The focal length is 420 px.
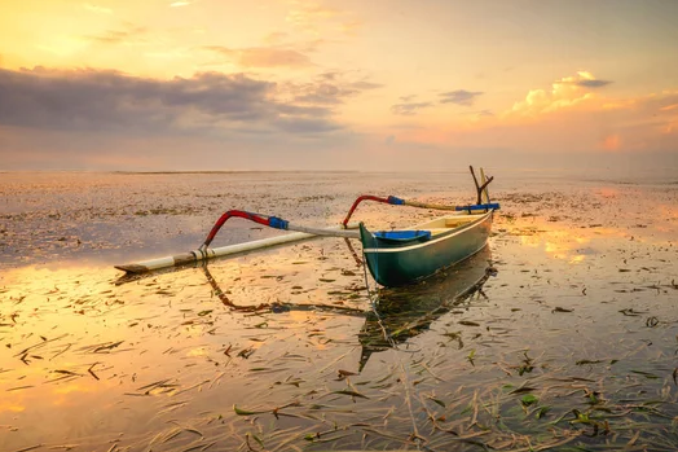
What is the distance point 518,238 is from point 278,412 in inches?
616

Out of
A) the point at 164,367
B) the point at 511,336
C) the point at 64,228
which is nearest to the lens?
the point at 164,367

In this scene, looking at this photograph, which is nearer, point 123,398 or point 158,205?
point 123,398

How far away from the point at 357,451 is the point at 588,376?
12.5 ft

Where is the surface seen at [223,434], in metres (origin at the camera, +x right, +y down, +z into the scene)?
(-1.31, 2.35, 4.73)

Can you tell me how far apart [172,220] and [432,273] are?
17677mm

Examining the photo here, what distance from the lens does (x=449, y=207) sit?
18.6 meters

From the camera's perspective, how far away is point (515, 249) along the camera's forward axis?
16045mm

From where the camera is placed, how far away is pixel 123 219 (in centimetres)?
2461

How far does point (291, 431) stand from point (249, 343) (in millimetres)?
2802

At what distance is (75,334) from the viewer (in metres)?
7.72

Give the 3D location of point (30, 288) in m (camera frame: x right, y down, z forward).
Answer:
(-8.04, 1.62, 10.61)

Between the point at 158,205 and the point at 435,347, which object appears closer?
the point at 435,347

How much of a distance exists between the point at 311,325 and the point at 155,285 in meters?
5.37

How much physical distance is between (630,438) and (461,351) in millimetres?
2608

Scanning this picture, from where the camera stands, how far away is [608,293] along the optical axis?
33.8ft

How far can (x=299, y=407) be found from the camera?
532 cm

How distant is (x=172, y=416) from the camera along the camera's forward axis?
5.07 m

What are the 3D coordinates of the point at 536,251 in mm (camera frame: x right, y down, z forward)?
(7056, 926, 15370)

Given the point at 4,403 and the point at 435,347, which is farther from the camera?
the point at 435,347

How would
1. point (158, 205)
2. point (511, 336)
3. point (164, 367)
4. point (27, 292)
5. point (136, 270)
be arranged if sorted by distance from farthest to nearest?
point (158, 205) > point (136, 270) > point (27, 292) > point (511, 336) > point (164, 367)

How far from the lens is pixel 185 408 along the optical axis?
5.25 m

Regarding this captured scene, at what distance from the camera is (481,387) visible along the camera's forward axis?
5.83m
